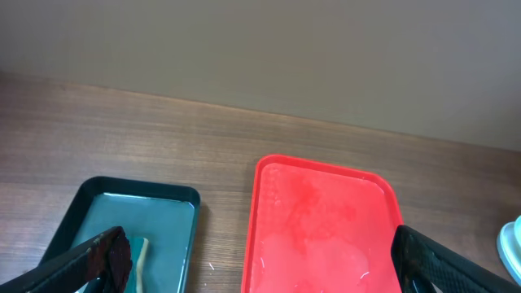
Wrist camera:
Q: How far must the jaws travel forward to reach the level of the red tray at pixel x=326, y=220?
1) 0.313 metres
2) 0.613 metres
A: 1)
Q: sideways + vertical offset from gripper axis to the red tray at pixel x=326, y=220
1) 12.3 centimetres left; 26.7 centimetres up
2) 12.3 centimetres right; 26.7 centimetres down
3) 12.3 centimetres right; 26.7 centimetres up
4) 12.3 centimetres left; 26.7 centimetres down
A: 2)
